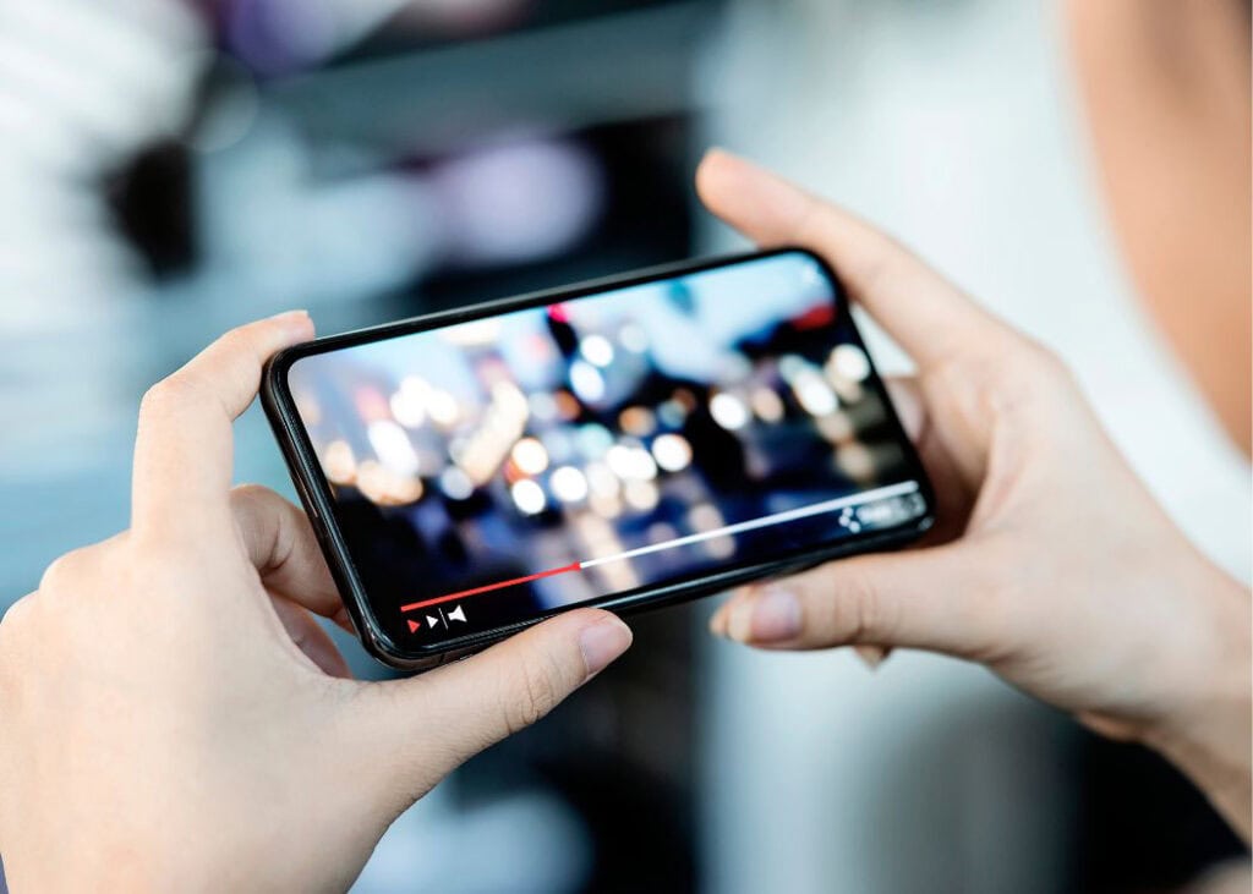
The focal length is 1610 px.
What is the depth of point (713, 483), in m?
0.387
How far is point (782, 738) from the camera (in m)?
0.571
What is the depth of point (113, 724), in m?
0.325
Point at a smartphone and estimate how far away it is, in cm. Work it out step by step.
Position in the image: (592, 450)
Edges: (302, 489), (888, 405)
Size in the image = √((888 − 302)² + (489 − 405)²) = 592 px
Actual size ≈ 14.0 cm
Depth = focal length × actual size / size in the image = 1610 × 14.0 / 592 = 38.1 cm
